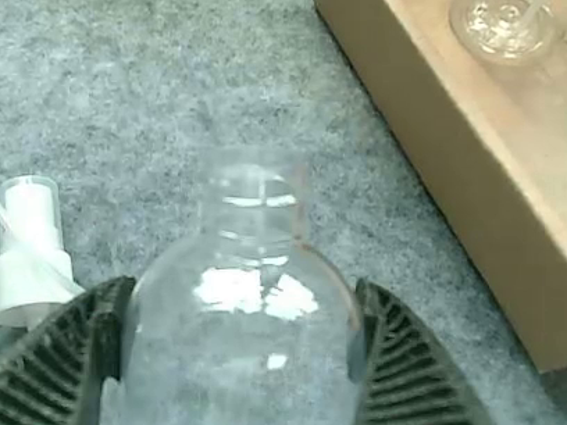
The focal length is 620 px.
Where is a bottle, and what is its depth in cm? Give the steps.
Pixel: (242, 345)
Edges: (125, 329), (360, 329)
Apparent size = 360 − 125 = 235 px
Real size ≈ 4.2 cm
Distance from the camera = focal length × real size ÷ apparent size = 620 × 4.2 ÷ 235 = 11.1 cm
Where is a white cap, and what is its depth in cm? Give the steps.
Pixel: (27, 296)
Edges: (0, 251), (63, 251)
Apparent size = 63 − 0 = 63 px
Real size ≈ 1.8 cm
Distance from the camera = focal length × real size ÷ apparent size = 620 × 1.8 ÷ 63 = 17.7 cm
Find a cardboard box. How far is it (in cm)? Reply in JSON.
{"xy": [537, 203], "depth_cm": 16.0}
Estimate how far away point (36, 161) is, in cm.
21.1
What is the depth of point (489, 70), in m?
0.229
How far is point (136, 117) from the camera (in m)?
0.219
